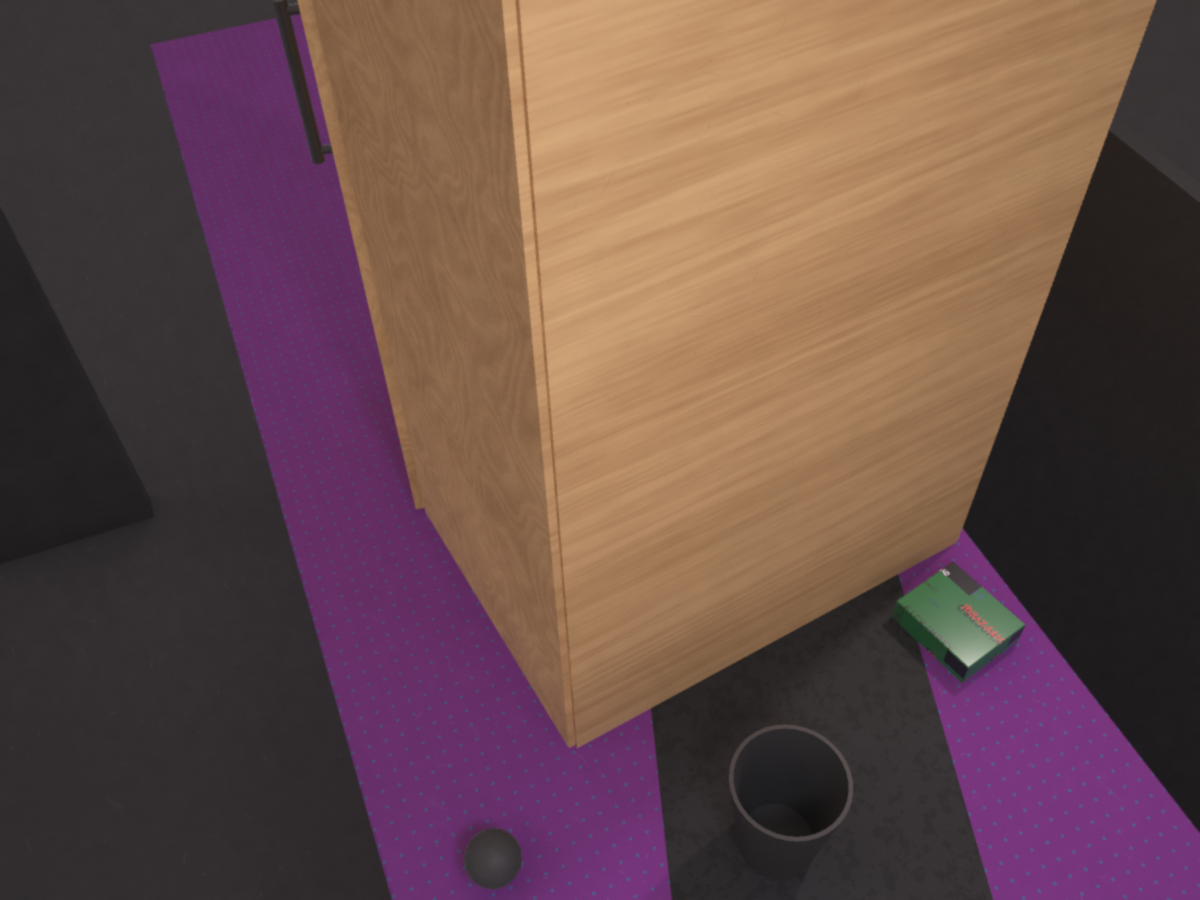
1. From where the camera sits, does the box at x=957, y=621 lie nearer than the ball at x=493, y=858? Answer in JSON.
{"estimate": false}
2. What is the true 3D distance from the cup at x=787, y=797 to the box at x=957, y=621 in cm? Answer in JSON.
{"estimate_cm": 21.8}
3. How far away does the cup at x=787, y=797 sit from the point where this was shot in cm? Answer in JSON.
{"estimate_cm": 86.9}
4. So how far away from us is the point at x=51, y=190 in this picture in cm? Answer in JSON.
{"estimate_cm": 266.9}
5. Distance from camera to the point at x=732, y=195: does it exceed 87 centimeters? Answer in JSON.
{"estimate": false}
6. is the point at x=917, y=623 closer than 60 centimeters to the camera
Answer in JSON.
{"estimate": false}
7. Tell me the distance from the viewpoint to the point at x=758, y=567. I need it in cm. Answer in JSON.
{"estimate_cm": 86.8}
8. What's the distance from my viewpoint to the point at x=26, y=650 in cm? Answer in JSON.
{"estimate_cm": 184.5}
